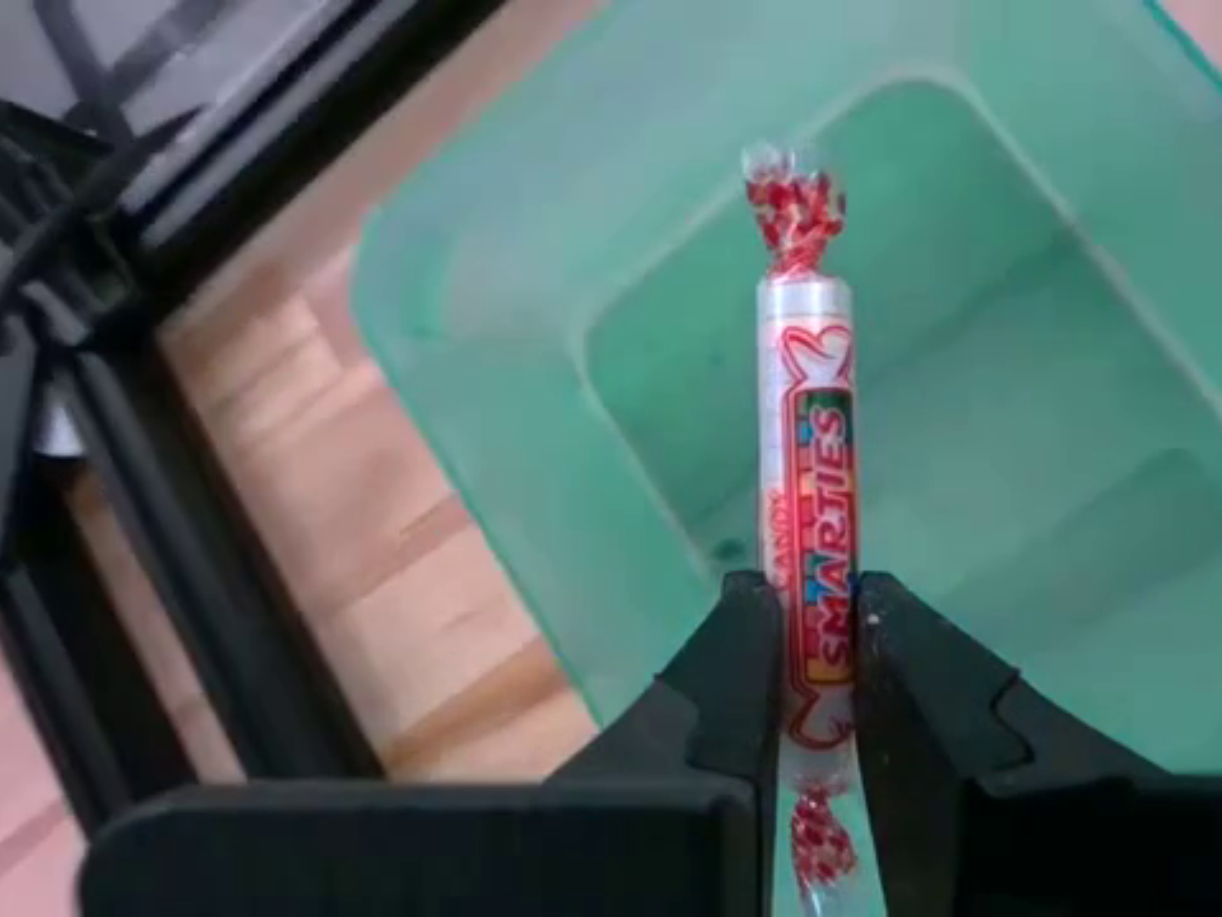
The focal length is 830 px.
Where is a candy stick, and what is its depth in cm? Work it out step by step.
Pixel: (808, 329)
Edge pixels: (763, 532), (857, 528)
Apparent size = sqrt((857 - 763)**2 + (532 - 528)**2) = 94 px
True size ~ 1.2 cm
Depth = focal length * true size / apparent size = 830 * 1.2 / 94 = 10.6 cm
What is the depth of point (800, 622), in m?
0.099
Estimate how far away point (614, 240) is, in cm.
19.1
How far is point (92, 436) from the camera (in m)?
0.221
